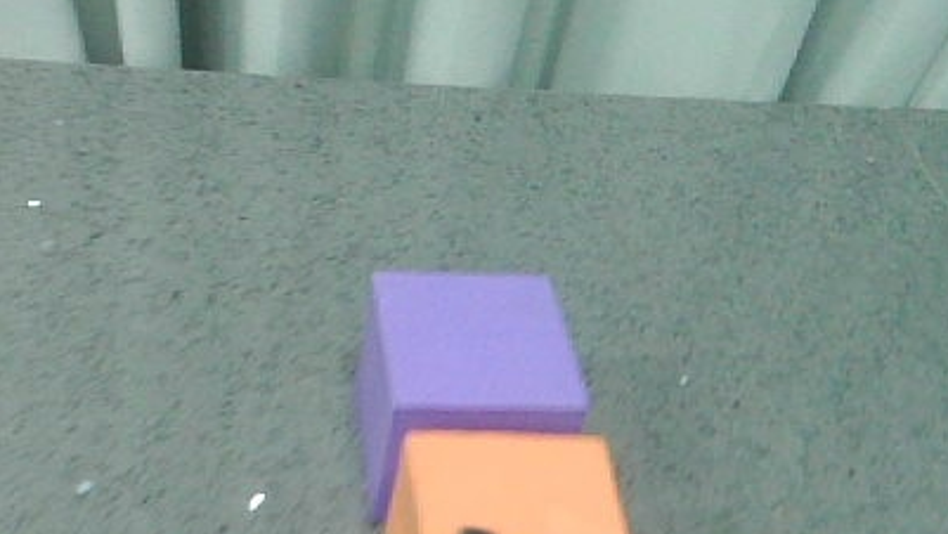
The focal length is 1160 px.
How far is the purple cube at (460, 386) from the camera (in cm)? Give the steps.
Actual span ≈ 7.7 cm
Edge pixels: (358, 399), (581, 372)
Span in pixels = √((581 − 358)² + (399 − 372)²) = 225 px
Depth = focal length × actual span / span in pixels = 1160 × 7.7 / 225 = 39.7 cm
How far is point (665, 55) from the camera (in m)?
0.583
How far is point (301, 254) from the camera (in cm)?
47.8
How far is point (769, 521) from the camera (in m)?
0.401
